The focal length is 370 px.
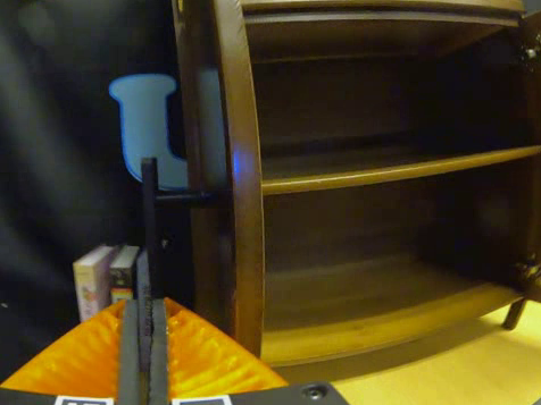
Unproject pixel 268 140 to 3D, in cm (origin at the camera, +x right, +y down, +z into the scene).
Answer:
(-0.2, -14.2, 73.6)

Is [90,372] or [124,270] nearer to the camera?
[90,372]

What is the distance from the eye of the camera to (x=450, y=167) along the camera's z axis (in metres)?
0.42

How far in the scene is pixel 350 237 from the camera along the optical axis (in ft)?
2.65

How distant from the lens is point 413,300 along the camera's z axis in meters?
0.66

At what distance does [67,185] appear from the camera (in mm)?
760

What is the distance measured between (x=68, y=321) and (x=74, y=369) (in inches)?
35.33

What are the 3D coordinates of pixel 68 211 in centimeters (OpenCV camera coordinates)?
(-47.1, 4.0, 77.1)

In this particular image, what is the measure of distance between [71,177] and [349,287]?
2.257ft

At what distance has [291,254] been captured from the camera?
0.79 metres

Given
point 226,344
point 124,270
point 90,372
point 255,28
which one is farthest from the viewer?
point 124,270

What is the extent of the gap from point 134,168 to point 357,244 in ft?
1.82

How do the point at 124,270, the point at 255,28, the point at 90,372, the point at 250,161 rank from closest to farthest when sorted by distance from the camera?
1. the point at 90,372
2. the point at 250,161
3. the point at 255,28
4. the point at 124,270

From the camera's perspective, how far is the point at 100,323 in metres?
0.11

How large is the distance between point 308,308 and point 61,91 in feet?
2.53

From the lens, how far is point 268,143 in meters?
0.74

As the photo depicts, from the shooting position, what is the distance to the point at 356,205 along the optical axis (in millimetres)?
798

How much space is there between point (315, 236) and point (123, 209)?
1.483ft

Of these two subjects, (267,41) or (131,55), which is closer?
(267,41)

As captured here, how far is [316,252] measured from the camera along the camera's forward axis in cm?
79.7

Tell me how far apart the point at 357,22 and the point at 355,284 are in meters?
0.56

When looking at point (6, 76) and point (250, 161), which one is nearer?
point (250, 161)

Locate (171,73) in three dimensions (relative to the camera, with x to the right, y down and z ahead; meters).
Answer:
(-0.226, -0.348, 0.785)
